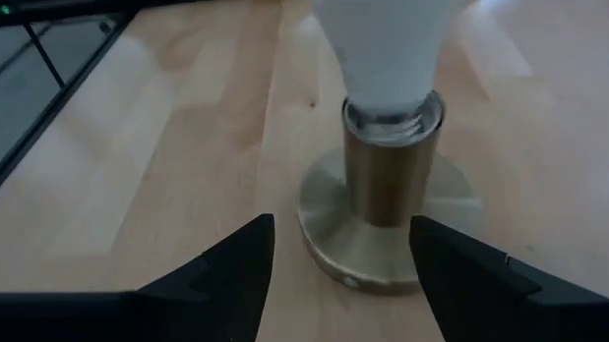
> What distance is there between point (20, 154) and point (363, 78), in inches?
It's about 12.3 in.
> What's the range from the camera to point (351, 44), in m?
Close to 0.098 m.
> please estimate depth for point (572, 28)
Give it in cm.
The camera is 28.2 cm from point (572, 28).
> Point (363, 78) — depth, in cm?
Point (363, 78) sits about 10.7 cm away.
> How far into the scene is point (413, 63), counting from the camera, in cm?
I'd say 10.2 cm.
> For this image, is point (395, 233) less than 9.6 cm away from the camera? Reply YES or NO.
NO
